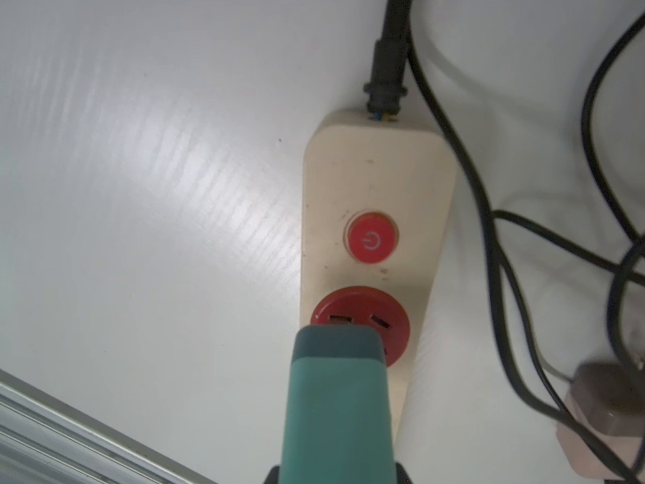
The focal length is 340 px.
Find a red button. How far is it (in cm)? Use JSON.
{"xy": [369, 239], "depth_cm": 10.8}
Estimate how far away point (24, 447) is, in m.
0.231
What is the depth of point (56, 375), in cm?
19.7
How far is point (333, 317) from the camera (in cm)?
11.8
